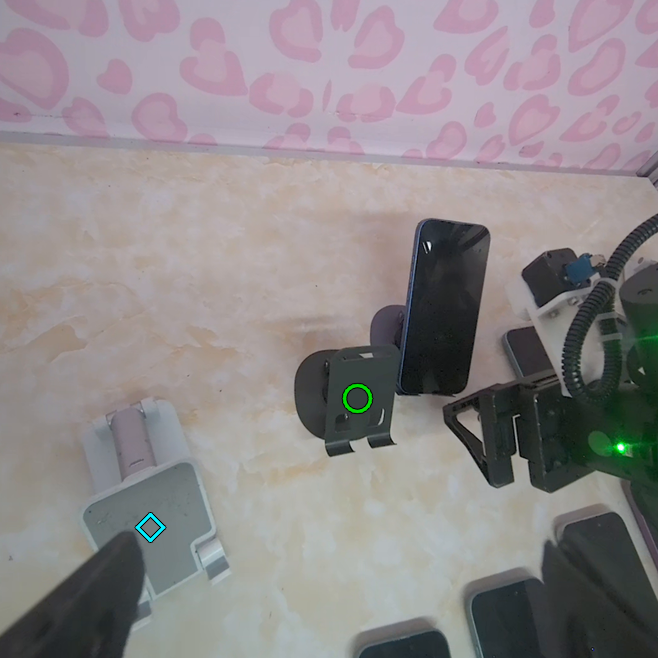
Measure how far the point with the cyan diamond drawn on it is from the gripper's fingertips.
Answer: 20.6 centimetres
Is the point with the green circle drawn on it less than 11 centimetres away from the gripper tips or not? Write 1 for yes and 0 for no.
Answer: 0
